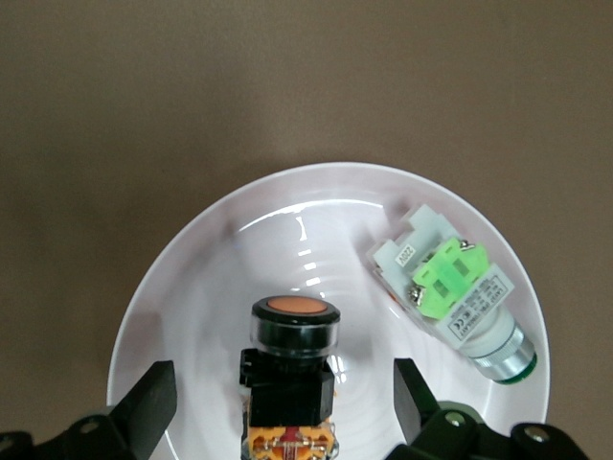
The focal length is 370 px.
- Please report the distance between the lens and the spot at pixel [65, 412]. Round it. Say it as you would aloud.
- Fifteen centimetres.
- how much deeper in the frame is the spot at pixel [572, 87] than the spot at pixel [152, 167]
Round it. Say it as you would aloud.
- Three centimetres.
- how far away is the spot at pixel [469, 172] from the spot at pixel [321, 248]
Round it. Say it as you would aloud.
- Eight centimetres.
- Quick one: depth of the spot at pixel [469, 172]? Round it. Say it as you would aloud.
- Eighteen centimetres.
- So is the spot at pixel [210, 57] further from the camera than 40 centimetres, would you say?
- No.
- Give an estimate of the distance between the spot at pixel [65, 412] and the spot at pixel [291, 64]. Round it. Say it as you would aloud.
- Seventeen centimetres.
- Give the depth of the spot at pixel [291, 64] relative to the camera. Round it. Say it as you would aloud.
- Sixteen centimetres.
